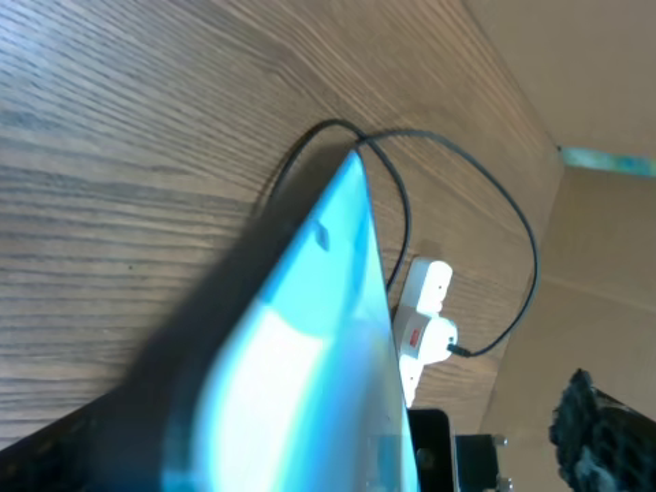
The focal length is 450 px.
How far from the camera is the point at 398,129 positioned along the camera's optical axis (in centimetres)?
40.7

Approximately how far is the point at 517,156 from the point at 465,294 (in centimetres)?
21.0

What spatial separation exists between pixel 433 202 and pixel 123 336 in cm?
33.1

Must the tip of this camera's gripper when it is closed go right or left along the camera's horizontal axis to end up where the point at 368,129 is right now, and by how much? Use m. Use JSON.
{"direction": "right", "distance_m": 0.027}

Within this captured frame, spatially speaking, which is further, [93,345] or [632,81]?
[632,81]

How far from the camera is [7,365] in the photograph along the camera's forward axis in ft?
0.78

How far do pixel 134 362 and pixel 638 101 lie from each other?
0.58 m

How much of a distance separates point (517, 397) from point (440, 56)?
0.59 metres

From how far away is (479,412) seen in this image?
0.75 metres

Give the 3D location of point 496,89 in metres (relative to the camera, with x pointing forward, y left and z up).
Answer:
(0.518, -0.204, 0.189)

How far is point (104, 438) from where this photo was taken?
0.08 m

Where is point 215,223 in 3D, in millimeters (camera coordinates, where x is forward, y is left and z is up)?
(299, 73, 15)

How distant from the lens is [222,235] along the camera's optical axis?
1.001 ft

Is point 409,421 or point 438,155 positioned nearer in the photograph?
point 409,421

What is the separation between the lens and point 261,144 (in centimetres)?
30.8

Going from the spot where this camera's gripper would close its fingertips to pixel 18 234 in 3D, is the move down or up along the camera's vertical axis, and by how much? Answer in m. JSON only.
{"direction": "up", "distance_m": 0.039}

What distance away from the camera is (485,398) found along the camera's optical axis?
75.6cm

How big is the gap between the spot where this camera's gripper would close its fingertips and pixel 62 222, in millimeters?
206

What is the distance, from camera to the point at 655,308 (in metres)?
0.64

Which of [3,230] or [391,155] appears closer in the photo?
[3,230]

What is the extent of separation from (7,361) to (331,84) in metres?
0.26

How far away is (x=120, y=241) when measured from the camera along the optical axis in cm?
26.0

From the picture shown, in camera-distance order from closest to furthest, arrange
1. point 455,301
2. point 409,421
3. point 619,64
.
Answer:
point 409,421
point 619,64
point 455,301

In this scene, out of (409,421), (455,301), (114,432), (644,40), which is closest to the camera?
(114,432)

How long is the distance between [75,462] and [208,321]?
0.25m

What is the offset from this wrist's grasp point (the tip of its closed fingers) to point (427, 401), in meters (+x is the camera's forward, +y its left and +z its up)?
(0.497, -0.127, -0.177)

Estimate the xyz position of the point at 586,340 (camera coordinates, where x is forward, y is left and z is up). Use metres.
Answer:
(0.688, -0.423, -0.155)
